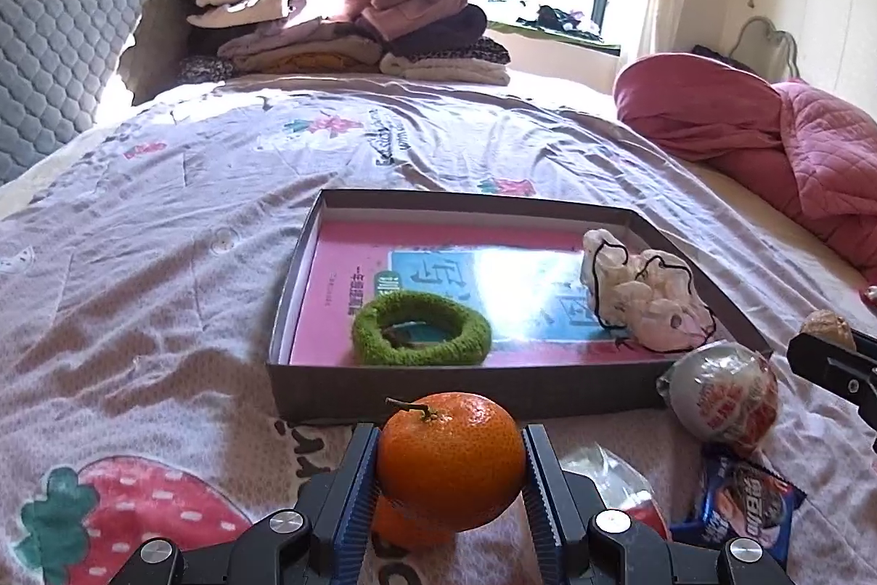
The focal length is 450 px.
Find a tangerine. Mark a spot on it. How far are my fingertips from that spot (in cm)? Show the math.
Where the fingertips would meet: at (454, 437), depth ~ 13.1 cm
Tangerine: at (451, 456), depth ~ 9.8 cm
Ahead = object depth - fingertip depth = 9.8 - 13.1 = -3.3 cm
Right of the fingertips ~ 0.0 cm
Down from the fingertips ~ -0.4 cm
Distance = sqrt(ahead**2 + right**2 + down**2) = sqrt((-3.3)**2 + 0.0**2 + (-0.4)**2) = 3.3 cm
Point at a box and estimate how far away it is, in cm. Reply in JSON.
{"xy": [362, 243], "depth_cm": 35.2}
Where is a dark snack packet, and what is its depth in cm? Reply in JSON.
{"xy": [745, 499], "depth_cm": 16.4}
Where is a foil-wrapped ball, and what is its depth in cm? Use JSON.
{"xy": [722, 391], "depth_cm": 18.6}
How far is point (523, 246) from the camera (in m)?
0.379
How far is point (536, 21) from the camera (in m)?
2.565
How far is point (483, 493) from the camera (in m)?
0.096
